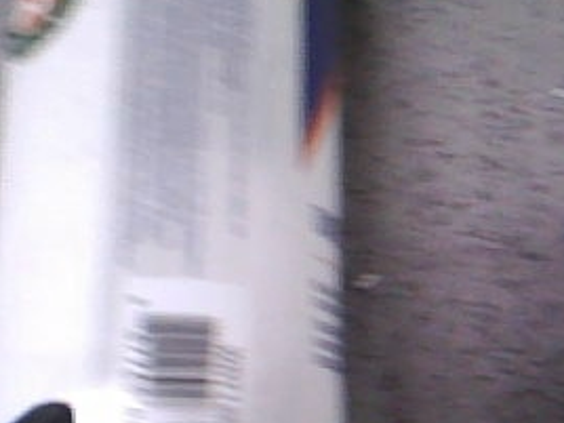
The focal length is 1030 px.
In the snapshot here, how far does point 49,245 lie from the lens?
20.4cm

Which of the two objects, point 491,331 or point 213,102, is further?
point 491,331

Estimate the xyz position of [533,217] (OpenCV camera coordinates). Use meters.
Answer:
(0.064, 0.002, 0.258)

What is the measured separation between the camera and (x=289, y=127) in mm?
220

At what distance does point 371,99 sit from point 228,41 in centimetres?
6.9

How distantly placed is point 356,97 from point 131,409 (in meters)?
0.117

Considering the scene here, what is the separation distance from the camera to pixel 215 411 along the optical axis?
0.644 feet

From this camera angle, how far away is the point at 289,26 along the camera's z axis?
0.746 ft

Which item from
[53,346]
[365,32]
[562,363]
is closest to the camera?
[53,346]

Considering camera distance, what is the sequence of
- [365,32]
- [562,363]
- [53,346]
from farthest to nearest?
[365,32] > [562,363] > [53,346]

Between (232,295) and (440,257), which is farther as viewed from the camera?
(440,257)

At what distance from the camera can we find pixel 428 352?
0.254 metres

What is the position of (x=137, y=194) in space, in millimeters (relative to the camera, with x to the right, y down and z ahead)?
(-28, -3, 204)

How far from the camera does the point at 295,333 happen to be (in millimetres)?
210

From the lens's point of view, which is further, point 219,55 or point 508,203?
point 508,203

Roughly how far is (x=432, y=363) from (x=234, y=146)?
80 mm

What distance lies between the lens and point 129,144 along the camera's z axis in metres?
0.207

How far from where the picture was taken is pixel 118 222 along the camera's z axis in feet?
0.664

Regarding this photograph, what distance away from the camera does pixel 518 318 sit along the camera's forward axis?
0.824ft

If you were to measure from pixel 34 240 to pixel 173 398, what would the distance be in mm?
41

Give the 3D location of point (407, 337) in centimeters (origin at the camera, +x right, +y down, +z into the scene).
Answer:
(3.1, 3.1, 25.6)
